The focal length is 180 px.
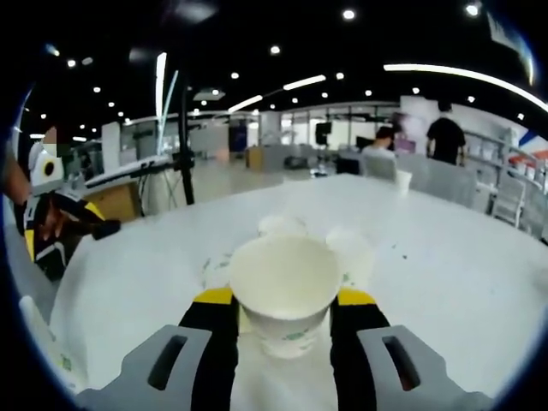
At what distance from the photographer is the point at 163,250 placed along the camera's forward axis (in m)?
0.275

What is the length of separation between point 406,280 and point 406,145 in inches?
109.11

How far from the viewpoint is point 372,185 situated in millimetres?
743

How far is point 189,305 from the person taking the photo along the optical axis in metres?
0.174

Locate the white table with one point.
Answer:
[445,274]

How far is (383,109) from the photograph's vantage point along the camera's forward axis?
4.215 meters

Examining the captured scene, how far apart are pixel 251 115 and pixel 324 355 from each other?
609.4 centimetres

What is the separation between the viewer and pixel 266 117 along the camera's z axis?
5.270 meters

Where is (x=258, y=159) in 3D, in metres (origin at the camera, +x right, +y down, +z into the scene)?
(-0.719, -1.446, 5.199)

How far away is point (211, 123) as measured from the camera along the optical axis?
531.0cm

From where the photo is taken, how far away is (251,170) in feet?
17.881

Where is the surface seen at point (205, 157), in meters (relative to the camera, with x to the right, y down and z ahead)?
(-2.618, -1.712, 5.574)

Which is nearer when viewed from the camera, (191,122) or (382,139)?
(382,139)

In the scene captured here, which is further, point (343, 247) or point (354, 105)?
point (354, 105)

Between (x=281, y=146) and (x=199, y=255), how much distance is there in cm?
539.3

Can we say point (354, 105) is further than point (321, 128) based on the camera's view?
Yes

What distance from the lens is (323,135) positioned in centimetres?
420.4

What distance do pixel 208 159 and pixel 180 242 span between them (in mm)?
6057

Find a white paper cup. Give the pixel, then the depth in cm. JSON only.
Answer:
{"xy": [285, 282], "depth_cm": 9.0}
